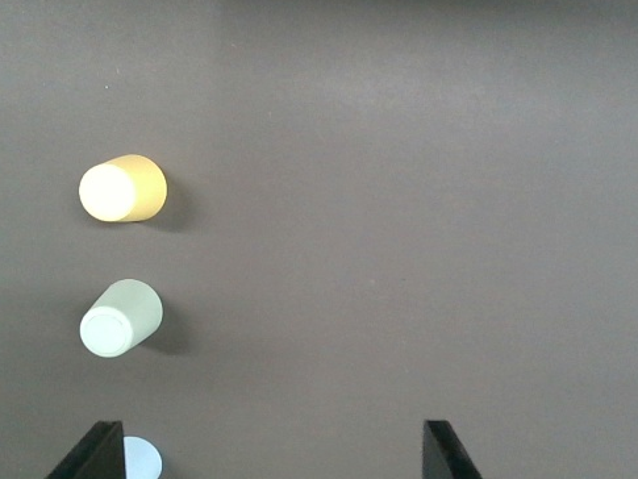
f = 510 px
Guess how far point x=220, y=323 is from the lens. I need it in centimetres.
60.8

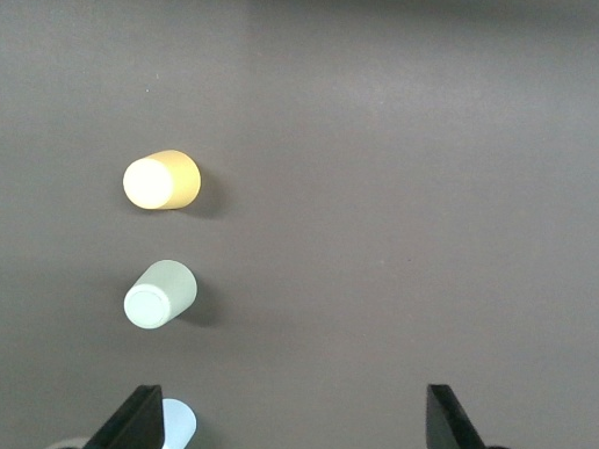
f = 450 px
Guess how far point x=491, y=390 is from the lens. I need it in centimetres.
62.6

